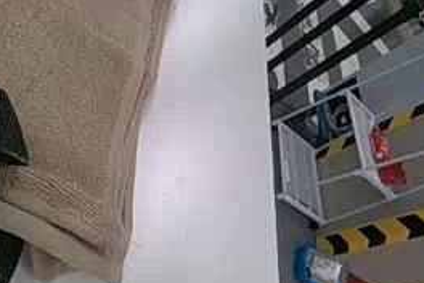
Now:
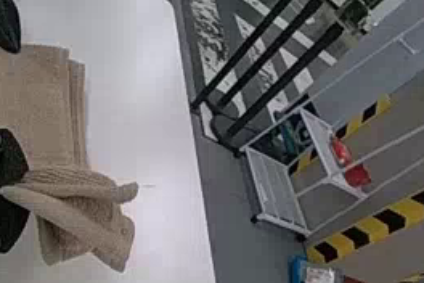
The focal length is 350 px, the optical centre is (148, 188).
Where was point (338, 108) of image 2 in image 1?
[386, 99]
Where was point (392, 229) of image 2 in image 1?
[413, 235]
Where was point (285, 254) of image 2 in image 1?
[294, 238]
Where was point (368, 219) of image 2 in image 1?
[390, 220]
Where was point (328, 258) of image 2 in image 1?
[337, 250]
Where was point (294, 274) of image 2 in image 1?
[301, 259]
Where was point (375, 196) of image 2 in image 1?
[404, 199]
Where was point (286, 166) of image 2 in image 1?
[315, 150]
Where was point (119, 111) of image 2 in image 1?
[195, 40]
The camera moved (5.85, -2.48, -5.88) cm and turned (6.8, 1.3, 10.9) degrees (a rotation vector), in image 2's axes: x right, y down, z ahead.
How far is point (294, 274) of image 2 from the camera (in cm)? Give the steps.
Match in image 1: (301, 259)
Lens distortion: small
Without the rotation = (301, 259) rotated by (-6.8, -1.3, -10.9) degrees = (310, 272)
Shift in x = 310 − 294 = 16 px
Pixels from centre = 310 − 148 = 162 px
Depth = (focal length × move right − pixels from centre × move ahead) / shift = (350 × 5.85 − 162 × (-5.88)) / 16 = (2047.5 − (-952.56)) / 16 = 3000.06 / 16 = 187.5 cm
